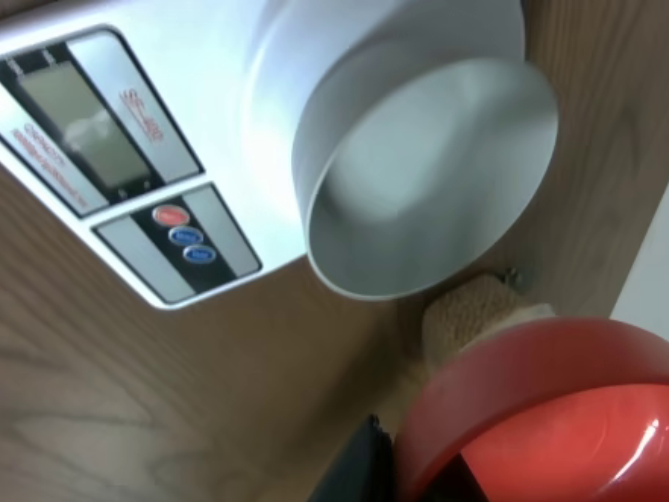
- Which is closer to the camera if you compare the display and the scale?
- The display
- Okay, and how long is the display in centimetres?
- 4.9 centimeters
